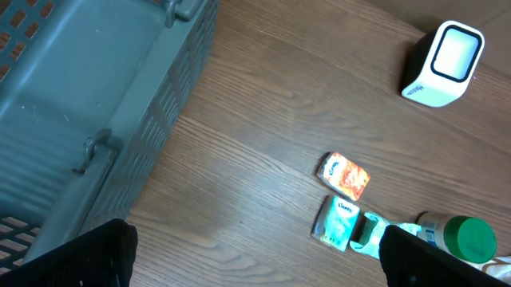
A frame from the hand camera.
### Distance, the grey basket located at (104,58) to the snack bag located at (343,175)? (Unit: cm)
42.0 cm

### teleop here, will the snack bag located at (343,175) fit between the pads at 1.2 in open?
No

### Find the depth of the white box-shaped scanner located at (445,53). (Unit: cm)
43.4 cm

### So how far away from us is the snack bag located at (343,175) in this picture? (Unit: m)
0.422 m

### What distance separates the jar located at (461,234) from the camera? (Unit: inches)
14.8 in

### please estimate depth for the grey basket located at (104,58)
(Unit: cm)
39.6 cm

